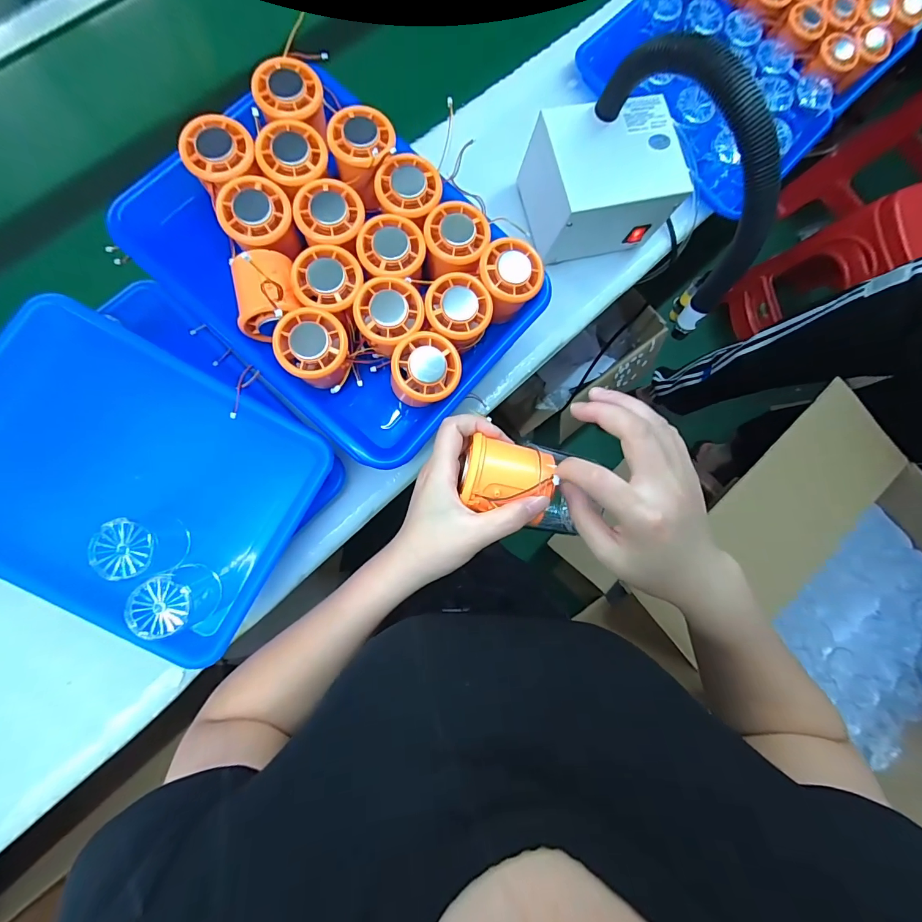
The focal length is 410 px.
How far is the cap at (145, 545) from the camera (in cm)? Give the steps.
Edges: (87, 548), (190, 548)
True size ≈ 10.1 cm
Size in the image = 190 − 87 = 103 px
Depth = focal length × true size ÷ size in the image = 410 × 10.1 ÷ 103 = 40.2 cm
